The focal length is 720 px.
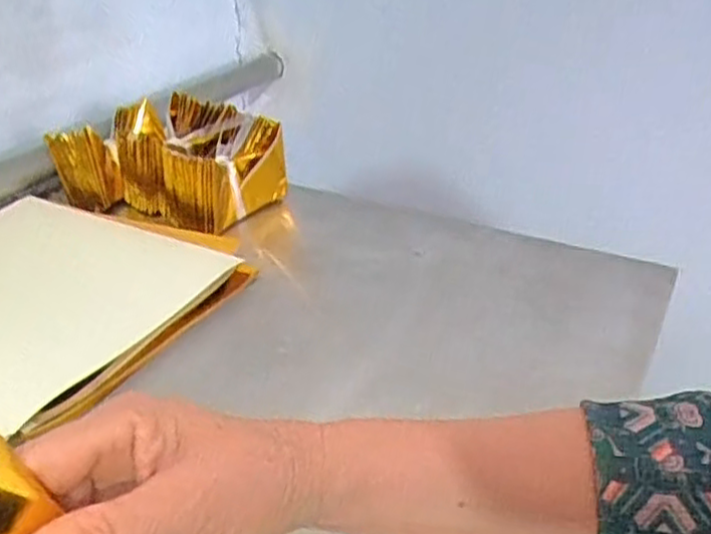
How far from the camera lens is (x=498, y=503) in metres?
0.31

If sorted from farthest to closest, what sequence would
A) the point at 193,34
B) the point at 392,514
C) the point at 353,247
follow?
the point at 193,34
the point at 353,247
the point at 392,514

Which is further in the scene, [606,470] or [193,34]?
[193,34]

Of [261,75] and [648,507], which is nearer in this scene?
[648,507]

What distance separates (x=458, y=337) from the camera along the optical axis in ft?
1.60

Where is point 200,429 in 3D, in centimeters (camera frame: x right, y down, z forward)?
(-6.0, 6.3, 28.0)

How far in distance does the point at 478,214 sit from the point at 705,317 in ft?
1.22

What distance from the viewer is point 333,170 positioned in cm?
111.8

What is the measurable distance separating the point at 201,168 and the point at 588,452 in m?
0.38

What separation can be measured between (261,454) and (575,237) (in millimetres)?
909

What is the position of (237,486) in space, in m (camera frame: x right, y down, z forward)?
(-0.043, 0.080, 0.265)

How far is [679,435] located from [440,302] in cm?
22.1

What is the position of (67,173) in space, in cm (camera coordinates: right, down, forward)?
(-26.2, -8.6, 66.0)

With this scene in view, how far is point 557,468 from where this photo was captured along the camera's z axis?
311 mm

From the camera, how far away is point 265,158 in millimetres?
635

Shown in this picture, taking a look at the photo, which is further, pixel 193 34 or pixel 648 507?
pixel 193 34

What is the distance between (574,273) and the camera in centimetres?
54.6

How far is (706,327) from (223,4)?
2.276 ft

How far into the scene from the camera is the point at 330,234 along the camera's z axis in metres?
0.62

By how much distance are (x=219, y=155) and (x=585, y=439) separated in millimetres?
418

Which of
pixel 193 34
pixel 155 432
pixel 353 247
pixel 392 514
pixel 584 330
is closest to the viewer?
pixel 155 432

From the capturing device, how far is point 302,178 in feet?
3.82

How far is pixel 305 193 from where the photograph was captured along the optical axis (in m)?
0.69
